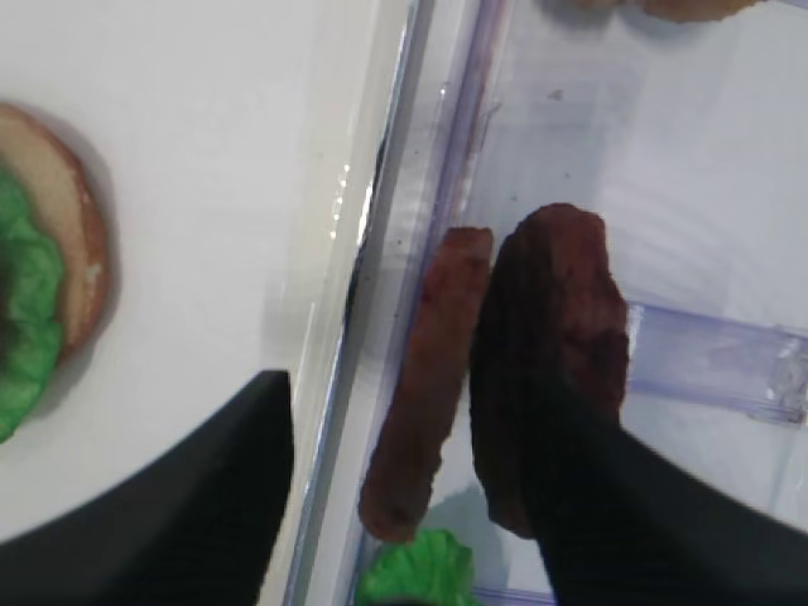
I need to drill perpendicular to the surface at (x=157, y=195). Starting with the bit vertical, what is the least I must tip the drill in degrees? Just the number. 0
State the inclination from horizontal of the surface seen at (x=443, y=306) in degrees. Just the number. 34
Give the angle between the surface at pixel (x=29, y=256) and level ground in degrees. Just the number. 14
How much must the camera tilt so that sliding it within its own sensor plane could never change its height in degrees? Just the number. 14
